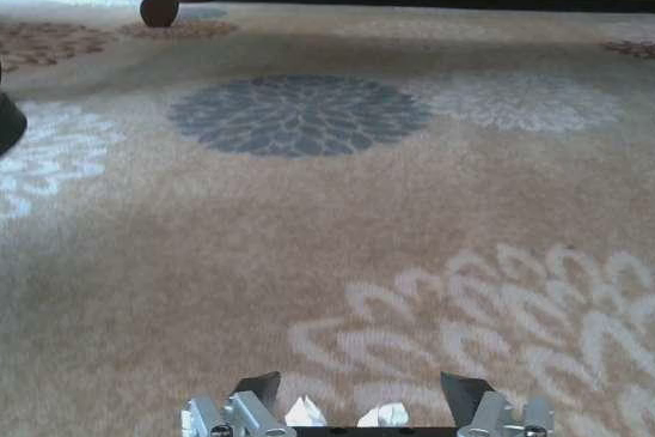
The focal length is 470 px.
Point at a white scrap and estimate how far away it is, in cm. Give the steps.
Position in the image: (381, 414)
Endpoints: (365, 414), (408, 414)
Apparent size = 408 - 365 = 43 px
Actual size: about 2.2 cm
Distance = focal length * actual size / apparent size = 470 * 2.2 / 43 = 24.0 cm
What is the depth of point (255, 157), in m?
0.54
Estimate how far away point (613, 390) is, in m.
0.27
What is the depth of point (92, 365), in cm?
28.5
